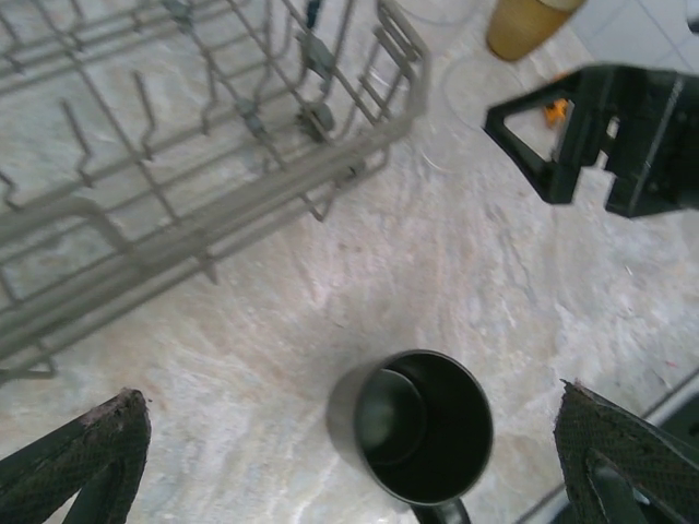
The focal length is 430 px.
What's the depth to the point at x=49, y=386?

~28.2 centimetres.

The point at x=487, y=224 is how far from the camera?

~38.9 centimetres.

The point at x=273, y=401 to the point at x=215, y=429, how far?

~4.3 centimetres.

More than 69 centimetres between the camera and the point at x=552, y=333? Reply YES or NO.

NO.

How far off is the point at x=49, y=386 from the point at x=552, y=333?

~38.7 centimetres.

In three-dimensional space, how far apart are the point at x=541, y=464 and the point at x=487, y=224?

~20.4 centimetres.

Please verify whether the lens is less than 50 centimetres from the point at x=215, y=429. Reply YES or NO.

YES.

